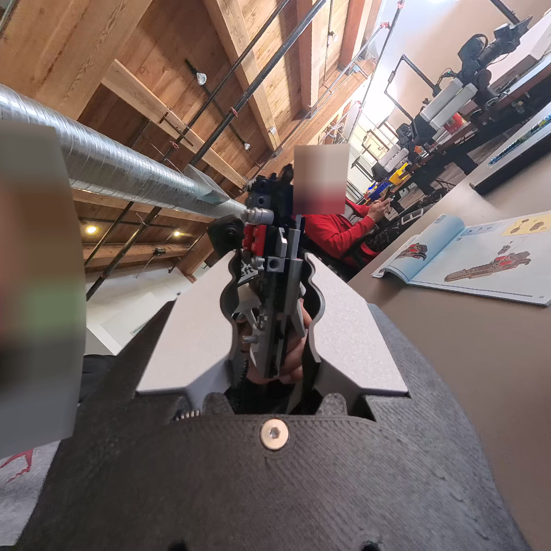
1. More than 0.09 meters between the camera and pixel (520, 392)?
Yes.
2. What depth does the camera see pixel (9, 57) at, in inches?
55.4
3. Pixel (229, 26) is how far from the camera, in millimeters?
2410
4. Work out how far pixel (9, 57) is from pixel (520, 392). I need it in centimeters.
258.6
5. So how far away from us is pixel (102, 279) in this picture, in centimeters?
371.3
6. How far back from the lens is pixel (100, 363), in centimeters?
37.5
